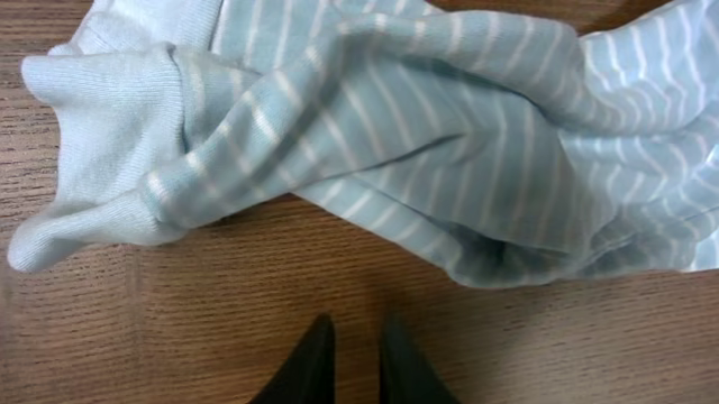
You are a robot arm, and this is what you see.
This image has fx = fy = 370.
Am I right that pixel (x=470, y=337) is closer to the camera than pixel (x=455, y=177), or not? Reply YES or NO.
NO
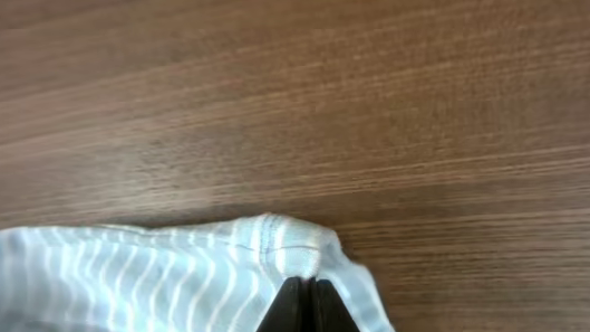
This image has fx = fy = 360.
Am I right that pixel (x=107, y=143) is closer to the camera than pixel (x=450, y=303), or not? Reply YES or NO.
NO
